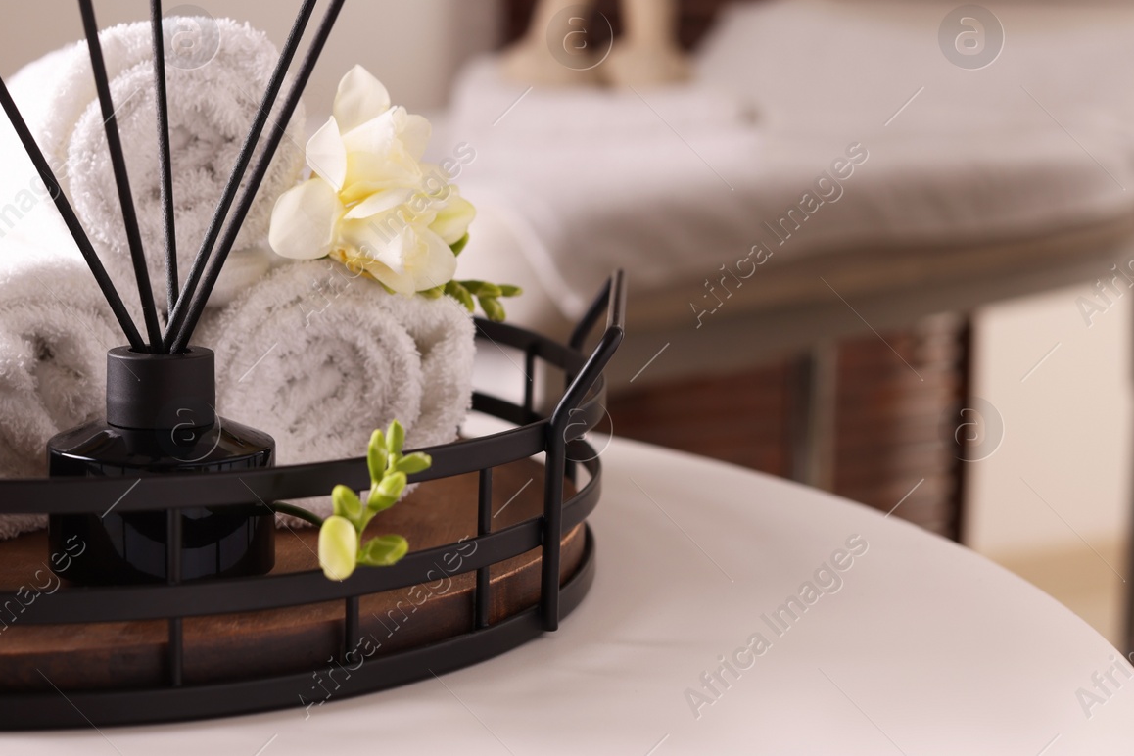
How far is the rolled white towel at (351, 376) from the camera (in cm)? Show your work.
Edges: (193, 337), (473, 337)
Real span ≈ 9.2 cm
Span in the image = 473 - 193 = 280 px
Focal length ≈ 3790 px
Depth = focal length * real span / span in the image = 3790 * 9.2 / 280 = 124.5 cm
